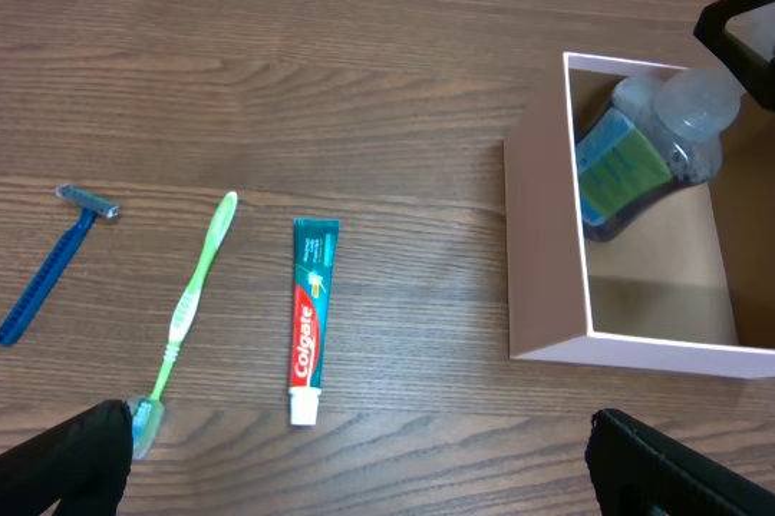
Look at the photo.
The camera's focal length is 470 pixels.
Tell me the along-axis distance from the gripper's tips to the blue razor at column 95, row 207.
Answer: Roughly 24.1 cm.
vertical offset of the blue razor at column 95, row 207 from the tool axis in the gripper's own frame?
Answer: The up/down offset of the blue razor at column 95, row 207 from the tool axis, in the gripper's frame, is 3.9 cm down.
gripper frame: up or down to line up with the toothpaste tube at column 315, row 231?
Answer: For pointing at the toothpaste tube at column 315, row 231, the required vertical shift in gripper coordinates is down.
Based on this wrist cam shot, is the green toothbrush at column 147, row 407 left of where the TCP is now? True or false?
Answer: True.
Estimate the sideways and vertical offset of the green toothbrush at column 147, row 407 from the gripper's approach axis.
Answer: It's 13.7 cm to the left and 14.3 cm down in the gripper's frame.
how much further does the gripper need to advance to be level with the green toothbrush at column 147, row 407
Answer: 15.3 cm.
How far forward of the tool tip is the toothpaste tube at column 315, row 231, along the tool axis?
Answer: Around 24.6 cm forward.
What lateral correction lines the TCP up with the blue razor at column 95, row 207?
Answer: 19.0 cm to the left.
